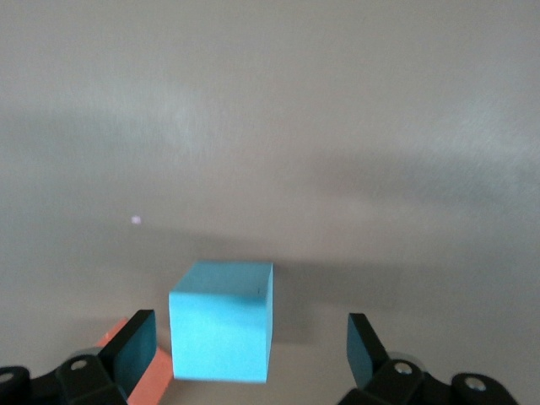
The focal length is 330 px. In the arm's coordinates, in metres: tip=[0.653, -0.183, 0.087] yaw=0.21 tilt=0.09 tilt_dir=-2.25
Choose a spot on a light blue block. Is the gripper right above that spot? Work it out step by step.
Light blue block: at (222, 321)
Going straight down, the gripper lands at: (260, 297)
Offset right in the picture ≈ -0.025 m
Offset up in the picture ≈ -0.015 m
Picture right, in the arm's axes = (cos(yaw), sin(yaw)) = (cos(0.21), sin(0.21)) = (0.978, 0.208)
Picture up, in the arm's axes = (-sin(yaw), cos(yaw)) = (-0.208, 0.978)
Move = offset right × picture right + offset up × picture up = -0.025 × (0.978, 0.208) + (-0.015) × (-0.208, 0.978) = (-0.021, -0.020) m
New position = tip + move = (0.653, -0.183) + (-0.021, -0.020) = (0.632, -0.203) m
Length of the move = √((-0.021)² + (-0.020)²) = 0.029 m
Lined up (within 0.02 m)? 0.029 ≥ 0.02, so no
